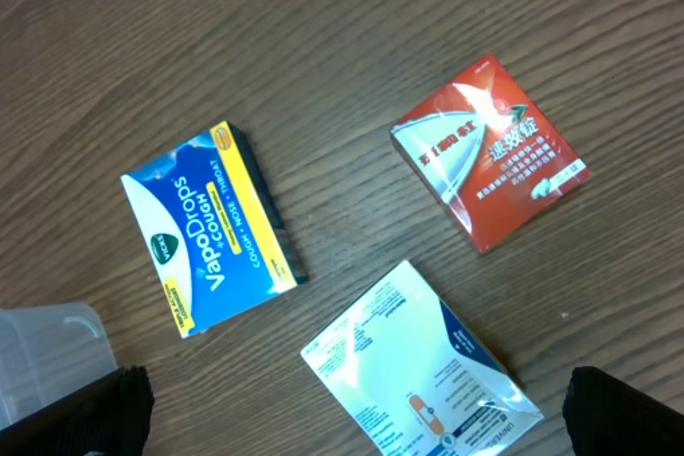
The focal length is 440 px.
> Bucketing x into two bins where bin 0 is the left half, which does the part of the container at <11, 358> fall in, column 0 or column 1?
Column 0
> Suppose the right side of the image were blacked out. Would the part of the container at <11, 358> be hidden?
No
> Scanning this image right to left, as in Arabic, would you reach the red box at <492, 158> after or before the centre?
Before
